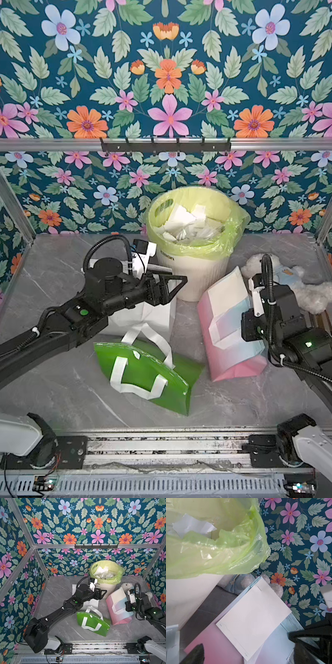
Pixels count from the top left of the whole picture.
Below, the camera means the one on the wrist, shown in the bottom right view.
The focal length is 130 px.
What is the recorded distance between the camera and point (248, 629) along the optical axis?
8.85 inches

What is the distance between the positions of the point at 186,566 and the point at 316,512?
622 mm

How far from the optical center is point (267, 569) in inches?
29.44

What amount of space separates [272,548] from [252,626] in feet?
1.80

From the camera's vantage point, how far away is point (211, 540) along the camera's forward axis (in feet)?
0.40

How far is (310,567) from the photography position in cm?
60.9

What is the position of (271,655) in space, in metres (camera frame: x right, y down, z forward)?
(0.043, 0.136, 0.243)

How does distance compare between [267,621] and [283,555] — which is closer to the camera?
[267,621]

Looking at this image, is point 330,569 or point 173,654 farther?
point 330,569

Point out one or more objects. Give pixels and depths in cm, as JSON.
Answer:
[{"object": "receipt", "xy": [252, 620], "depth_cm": 23.0}, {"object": "pink bag", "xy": [226, 656], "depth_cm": 21.8}]

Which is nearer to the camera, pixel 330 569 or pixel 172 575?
pixel 172 575

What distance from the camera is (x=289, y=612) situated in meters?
0.25

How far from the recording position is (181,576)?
0.13 metres

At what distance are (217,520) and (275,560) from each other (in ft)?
1.54

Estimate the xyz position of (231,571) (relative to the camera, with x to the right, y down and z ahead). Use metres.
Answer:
(-0.024, -0.012, 0.169)

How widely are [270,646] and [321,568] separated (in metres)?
0.48

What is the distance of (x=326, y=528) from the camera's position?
1.766 ft

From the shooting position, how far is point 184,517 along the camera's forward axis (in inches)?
9.25
